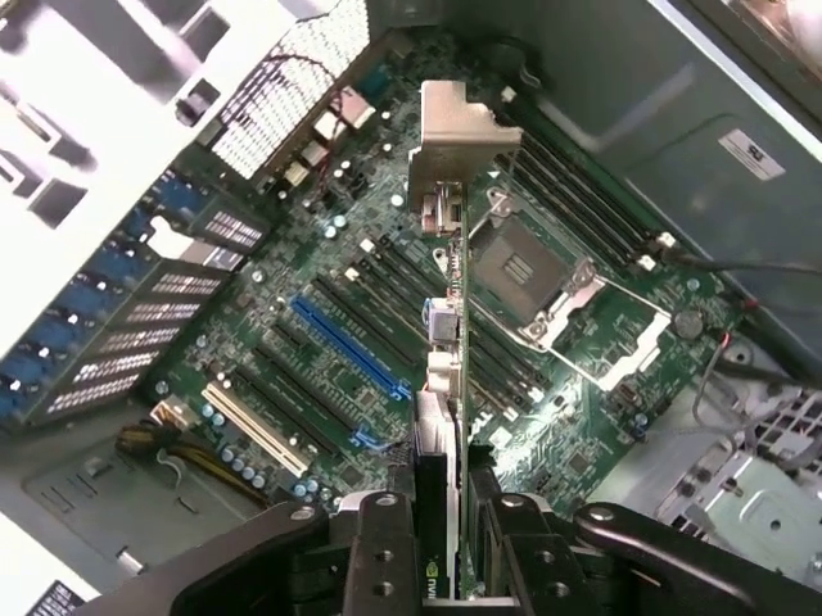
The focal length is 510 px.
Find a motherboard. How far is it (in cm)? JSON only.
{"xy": [298, 372], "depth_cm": 34.4}
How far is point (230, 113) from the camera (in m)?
0.218
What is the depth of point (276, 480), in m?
0.343
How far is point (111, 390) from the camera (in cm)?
30.4
